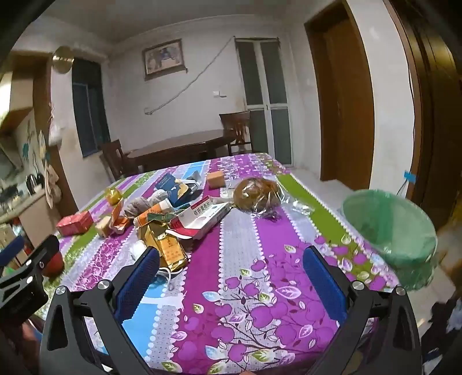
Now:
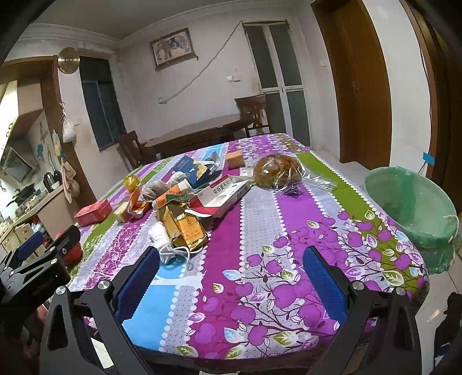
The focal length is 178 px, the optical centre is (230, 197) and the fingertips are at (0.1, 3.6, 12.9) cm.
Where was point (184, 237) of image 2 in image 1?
[165, 258]
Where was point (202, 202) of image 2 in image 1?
[182, 223]
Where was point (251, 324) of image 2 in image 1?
[231, 342]
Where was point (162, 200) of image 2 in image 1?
[143, 218]
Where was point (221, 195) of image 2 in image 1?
[201, 216]
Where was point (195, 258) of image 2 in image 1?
[175, 279]
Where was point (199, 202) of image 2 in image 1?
[180, 223]
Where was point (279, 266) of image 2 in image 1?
[256, 289]
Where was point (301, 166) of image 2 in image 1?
[281, 189]
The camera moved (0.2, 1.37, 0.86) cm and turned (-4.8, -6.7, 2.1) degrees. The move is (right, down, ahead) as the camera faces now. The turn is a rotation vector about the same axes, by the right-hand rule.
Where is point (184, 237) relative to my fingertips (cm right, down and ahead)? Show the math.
Match in image 1: (165, 258)
Lens distortion: small
Without the rotation = (165, 258) rotated by (4.8, 6.7, -2.1) degrees = (191, 242)
Disparity in x = 191 - 184 = 7 px, too small to triangulate
Depth by eye ≈ 22.2 cm
Right of the camera ≈ -6.0 cm
Down from the camera ≈ 5.3 cm
Offset = (right, down, depth) - fingertips = (-6.0, 5.3, 22.2) - (0.1, 3.6, 12.9) = (-6.1, 1.7, 9.3) cm
Between the fingers? no
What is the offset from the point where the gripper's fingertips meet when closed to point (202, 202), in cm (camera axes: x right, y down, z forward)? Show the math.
Match in image 1: (182, 223)
Lens distortion: small
Without the rotation = (182, 223) rotated by (4.8, 6.7, -2.1) degrees = (205, 209)
Disparity in y = 209 - 202 = 7 px, too small to triangulate
Depth by eye ≈ 29.6 cm
Right of the camera = (x - centre x) · depth / focal length = (202 - 230) · 29.6 / 178 = -4.7 cm
Down from the camera = (y - centre y) · depth / focal length = (202 - 197) · 29.6 / 178 = 0.8 cm
Offset = (right, down, depth) - fingertips = (-4.7, 0.8, 29.6) - (0.1, 3.6, 12.9) = (-4.8, -2.8, 16.7) cm
Between the fingers? no
